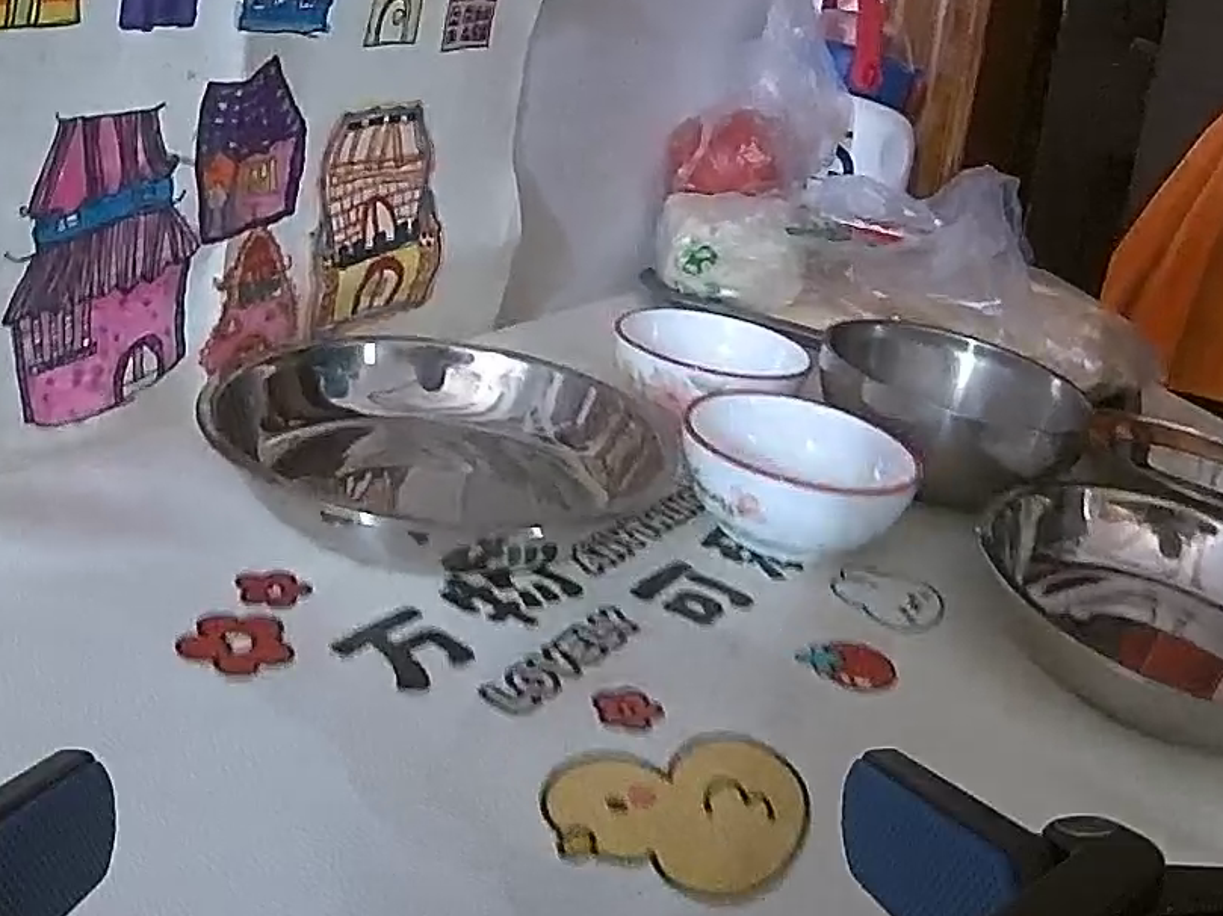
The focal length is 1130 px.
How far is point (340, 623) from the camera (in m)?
0.323
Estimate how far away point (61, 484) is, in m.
0.370
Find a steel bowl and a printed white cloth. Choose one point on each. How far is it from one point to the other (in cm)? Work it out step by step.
Steel bowl: pixel (402, 452), depth ≈ 39.9 cm
Printed white cloth: pixel (343, 875), depth ≈ 23.5 cm
Difference in the image plane ≈ 9.7 cm
Depth difference = 39.9 − 23.5 = 16.4 cm
Distance = √(difference in the image plane² + depth difference²) = √(9.7² + 16.4²) = 19.1 cm
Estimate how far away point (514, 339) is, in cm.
57.0
